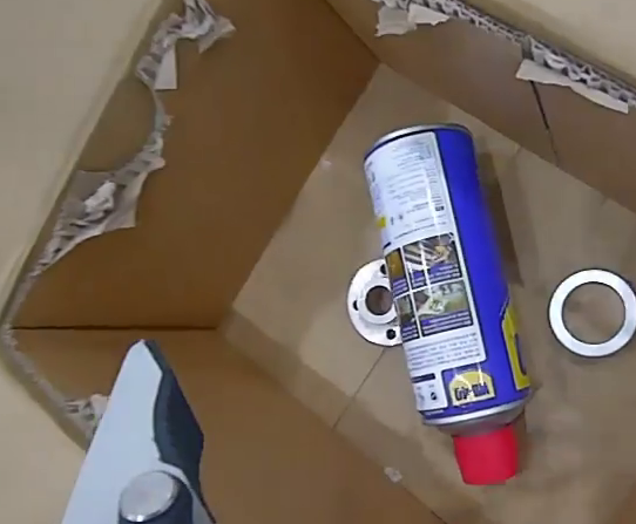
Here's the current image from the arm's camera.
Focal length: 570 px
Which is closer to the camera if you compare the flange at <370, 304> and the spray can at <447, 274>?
spray can
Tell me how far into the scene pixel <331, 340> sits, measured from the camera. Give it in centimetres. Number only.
38.5
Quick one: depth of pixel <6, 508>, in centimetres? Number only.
27.1
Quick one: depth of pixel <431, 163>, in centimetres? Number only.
29.5
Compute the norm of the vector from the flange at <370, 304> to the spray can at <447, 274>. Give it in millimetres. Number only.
97
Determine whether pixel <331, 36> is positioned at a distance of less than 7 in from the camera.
nope
